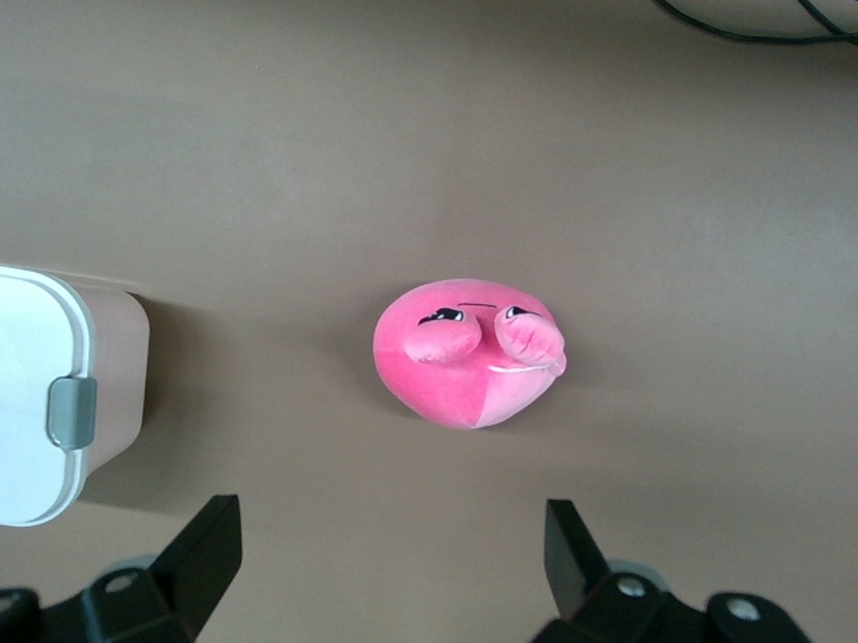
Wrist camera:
For someone standing across from the camera and looking straight back at it, is the toy to the right or left of the lid?
1) right
2) left
2)
Which vertical edge of the picture, left or right, is furthest from the lid?
1) right
2) left
1)
